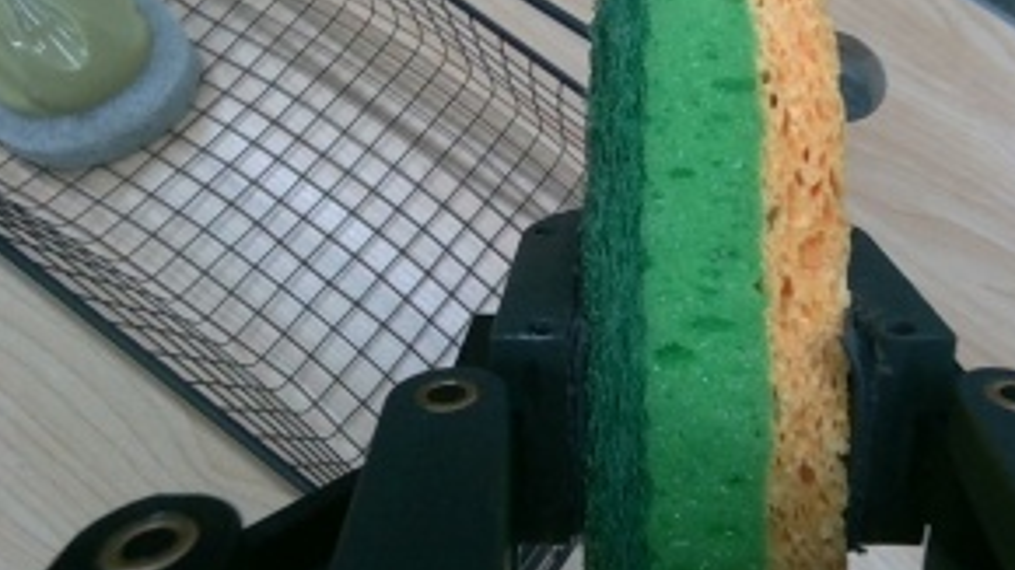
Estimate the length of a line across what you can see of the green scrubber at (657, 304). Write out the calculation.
Physical size ≈ 1.8 cm
Edges: (586, 304), (764, 304)
Apparent size = 764 - 586 = 178 px
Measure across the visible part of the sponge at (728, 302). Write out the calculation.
Physical size ≈ 2.6 cm
Edges: (586, 302), (845, 302)
Apparent size = 845 - 586 = 259 px
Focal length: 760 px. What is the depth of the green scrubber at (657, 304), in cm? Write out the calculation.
Depth = focal length · physical size / apparent size = 760 · 1.8 / 178 = 7.7 cm
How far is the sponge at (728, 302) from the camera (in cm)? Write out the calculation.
Depth = focal length · physical size / apparent size = 760 · 2.6 / 259 = 7.6 cm
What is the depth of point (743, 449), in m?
0.072
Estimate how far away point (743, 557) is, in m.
0.071
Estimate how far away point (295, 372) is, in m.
0.278
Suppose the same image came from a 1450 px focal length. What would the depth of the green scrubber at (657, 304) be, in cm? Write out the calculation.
Depth = focal length · physical size / apparent size = 1450 · 1.8 / 178 = 14.7 cm
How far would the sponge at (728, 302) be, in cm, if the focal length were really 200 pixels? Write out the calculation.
Depth = focal length · physical size / apparent size = 200 · 2.6 / 259 = 2.0 cm
